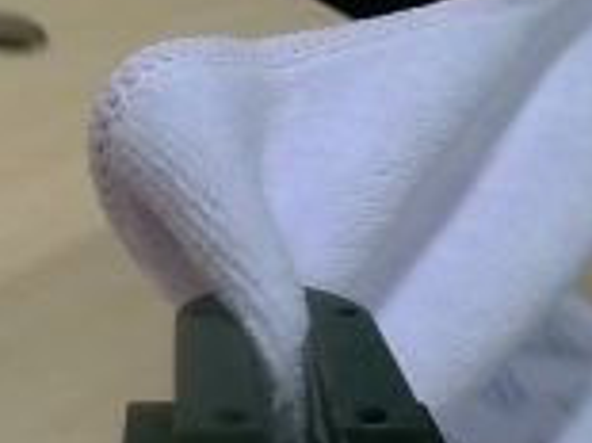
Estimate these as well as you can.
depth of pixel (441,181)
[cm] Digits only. 17.7
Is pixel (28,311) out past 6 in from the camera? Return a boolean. true
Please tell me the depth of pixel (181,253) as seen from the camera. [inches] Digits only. 4.8
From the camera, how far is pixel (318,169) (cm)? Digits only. 15.2
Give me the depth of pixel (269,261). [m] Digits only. 0.108
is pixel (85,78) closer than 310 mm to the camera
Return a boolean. false
